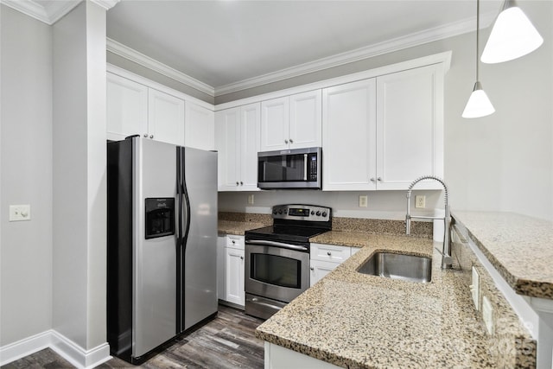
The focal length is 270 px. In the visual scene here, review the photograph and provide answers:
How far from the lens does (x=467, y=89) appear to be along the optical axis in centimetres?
227

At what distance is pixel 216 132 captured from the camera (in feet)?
10.7

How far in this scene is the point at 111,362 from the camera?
194 centimetres

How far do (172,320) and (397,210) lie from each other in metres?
2.19

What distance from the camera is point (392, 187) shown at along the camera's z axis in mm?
2264

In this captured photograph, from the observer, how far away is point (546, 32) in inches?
79.1

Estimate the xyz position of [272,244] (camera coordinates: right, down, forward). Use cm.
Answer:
(-4, 55, 249)

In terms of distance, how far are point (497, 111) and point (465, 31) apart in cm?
73

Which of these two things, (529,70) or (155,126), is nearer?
(529,70)

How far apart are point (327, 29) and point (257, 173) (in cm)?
149

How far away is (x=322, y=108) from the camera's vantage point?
2.57 meters

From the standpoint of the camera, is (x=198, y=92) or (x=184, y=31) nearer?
(x=184, y=31)

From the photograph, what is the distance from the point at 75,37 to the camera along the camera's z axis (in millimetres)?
1967

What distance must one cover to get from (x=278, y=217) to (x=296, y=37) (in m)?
1.84

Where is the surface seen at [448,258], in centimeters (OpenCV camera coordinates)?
(90, 39, 140)

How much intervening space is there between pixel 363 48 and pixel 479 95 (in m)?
1.42

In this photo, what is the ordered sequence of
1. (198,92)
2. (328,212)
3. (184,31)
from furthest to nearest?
(198,92) > (328,212) > (184,31)

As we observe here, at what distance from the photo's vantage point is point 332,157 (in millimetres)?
2527

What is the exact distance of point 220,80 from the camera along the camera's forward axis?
135 inches

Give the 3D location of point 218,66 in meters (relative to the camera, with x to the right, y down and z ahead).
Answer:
(-0.66, -1.34, 3.03)

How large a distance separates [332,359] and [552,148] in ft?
7.80

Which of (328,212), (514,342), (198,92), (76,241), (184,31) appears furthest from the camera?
(198,92)

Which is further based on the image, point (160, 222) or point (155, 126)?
point (155, 126)
